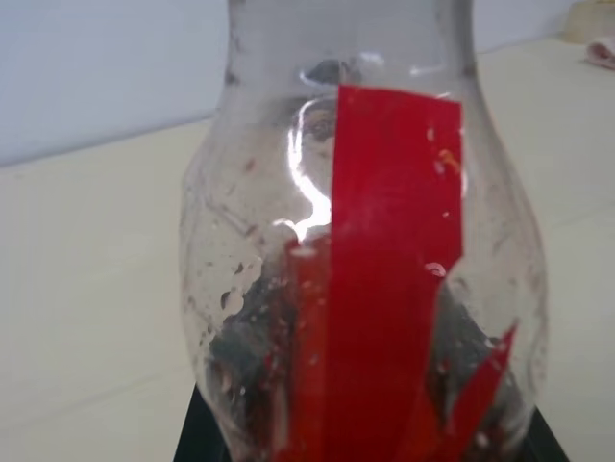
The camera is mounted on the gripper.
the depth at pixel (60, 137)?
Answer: Maybe 47.2 centimetres.
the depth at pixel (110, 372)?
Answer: Maybe 20.4 centimetres.
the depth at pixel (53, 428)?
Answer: Maybe 18.2 centimetres.
